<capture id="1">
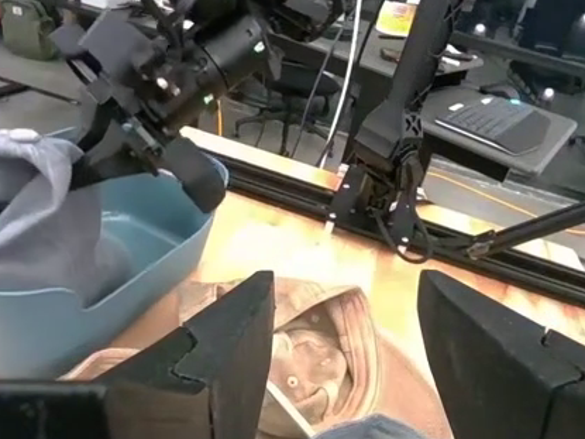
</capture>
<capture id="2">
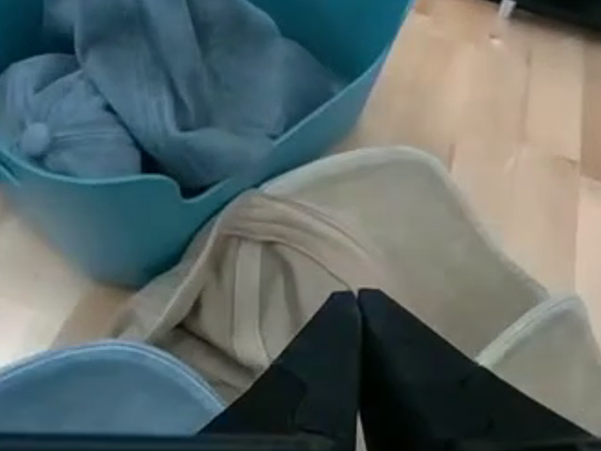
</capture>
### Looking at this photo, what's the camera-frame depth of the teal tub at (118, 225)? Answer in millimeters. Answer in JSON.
{"estimate_mm": 282}

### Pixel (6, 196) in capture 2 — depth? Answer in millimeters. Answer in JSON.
{"estimate_mm": 353}

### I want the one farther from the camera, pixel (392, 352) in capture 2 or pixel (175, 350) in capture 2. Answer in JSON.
{"estimate": "pixel (175, 350) in capture 2"}

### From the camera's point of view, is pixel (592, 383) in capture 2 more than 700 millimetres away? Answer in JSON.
{"estimate": false}

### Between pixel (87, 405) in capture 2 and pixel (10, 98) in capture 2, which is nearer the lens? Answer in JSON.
{"estimate": "pixel (87, 405) in capture 2"}

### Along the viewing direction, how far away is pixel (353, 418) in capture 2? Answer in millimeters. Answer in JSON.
{"estimate_mm": 64}

